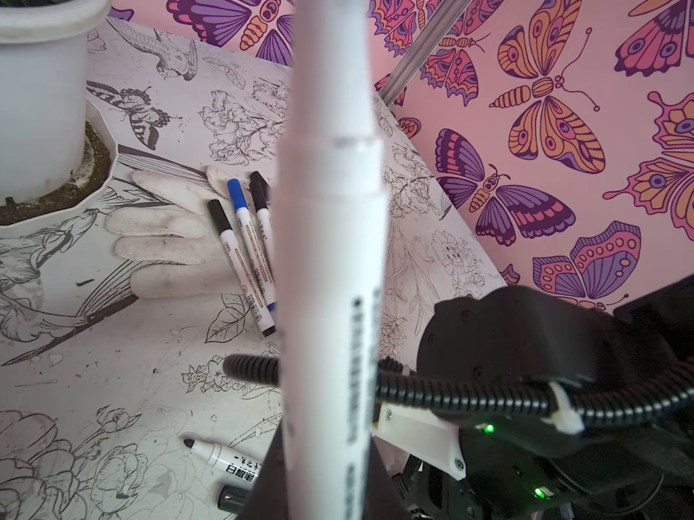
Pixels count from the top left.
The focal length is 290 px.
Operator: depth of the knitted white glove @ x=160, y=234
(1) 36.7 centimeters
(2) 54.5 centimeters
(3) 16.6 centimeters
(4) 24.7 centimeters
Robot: 4
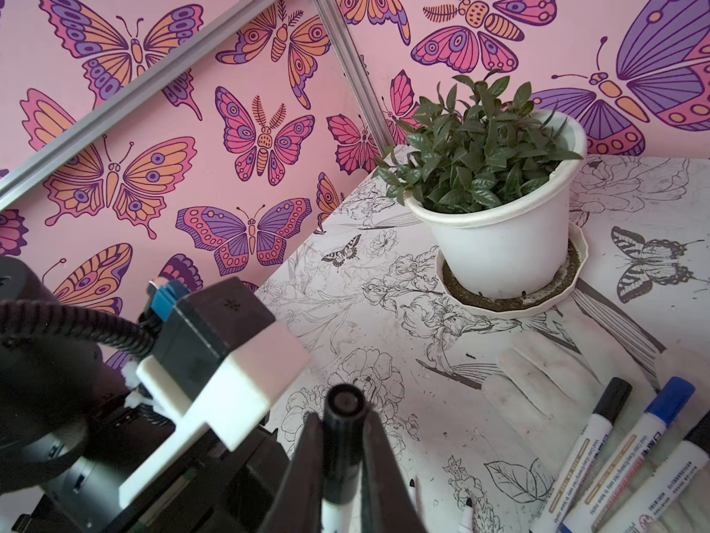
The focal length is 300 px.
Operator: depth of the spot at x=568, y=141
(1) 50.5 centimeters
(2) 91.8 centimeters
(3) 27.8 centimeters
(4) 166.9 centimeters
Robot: 3
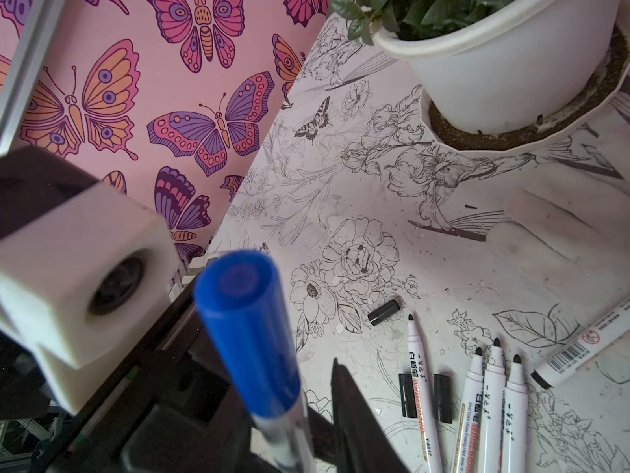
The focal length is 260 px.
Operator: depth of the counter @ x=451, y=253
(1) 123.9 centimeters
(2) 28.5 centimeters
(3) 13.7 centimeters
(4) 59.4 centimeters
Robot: 2
